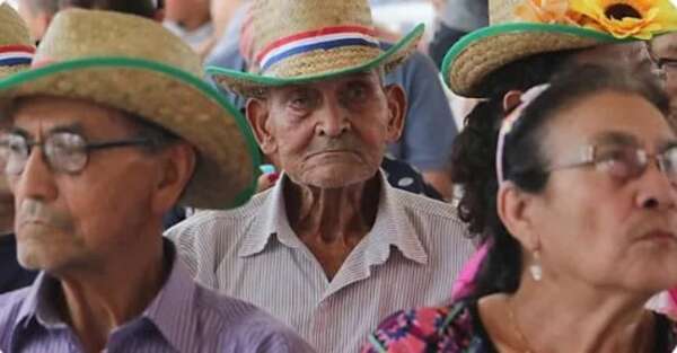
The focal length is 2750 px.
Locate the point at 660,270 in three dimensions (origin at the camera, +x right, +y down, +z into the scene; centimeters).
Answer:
(46, 13, 388)

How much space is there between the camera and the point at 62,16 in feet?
13.5

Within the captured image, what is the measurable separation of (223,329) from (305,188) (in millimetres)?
1600

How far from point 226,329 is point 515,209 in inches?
18.9

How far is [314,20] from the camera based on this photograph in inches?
223

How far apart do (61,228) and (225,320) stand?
290mm

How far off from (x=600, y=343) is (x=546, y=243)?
6.7 inches

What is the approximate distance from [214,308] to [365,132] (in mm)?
1417

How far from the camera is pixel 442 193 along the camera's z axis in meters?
7.38

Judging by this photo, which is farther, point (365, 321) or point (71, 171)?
point (365, 321)

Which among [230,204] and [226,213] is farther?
[226,213]

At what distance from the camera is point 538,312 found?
163 inches

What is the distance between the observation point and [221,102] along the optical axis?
159 inches

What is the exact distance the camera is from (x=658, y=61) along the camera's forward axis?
5486 millimetres

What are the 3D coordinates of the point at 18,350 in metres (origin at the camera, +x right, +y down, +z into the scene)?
(-0.48, 0.26, 4.12)

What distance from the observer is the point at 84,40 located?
13.3 ft

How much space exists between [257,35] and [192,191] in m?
1.58

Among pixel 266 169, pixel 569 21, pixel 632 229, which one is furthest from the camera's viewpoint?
pixel 266 169

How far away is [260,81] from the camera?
5.61 metres

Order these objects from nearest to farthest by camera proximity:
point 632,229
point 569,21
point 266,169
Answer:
point 632,229, point 569,21, point 266,169

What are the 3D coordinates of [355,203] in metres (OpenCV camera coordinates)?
(0.04, 0.06, 5.62)

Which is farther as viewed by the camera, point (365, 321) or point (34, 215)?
point (365, 321)

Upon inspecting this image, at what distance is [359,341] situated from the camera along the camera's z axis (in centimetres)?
522
